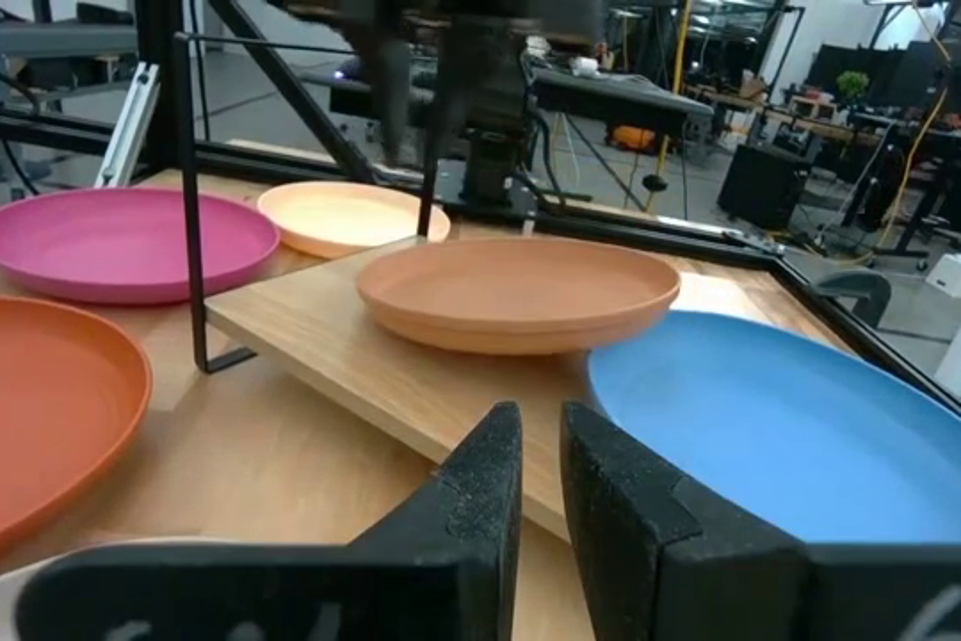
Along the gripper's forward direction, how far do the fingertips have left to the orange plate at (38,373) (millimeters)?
170
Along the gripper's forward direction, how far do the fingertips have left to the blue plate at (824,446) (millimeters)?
174
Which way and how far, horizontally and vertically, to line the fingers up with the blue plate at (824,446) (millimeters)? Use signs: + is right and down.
172, 117
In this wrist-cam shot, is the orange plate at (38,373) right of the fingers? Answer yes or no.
no
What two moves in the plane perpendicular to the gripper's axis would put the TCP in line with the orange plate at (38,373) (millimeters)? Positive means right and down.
-245, 72
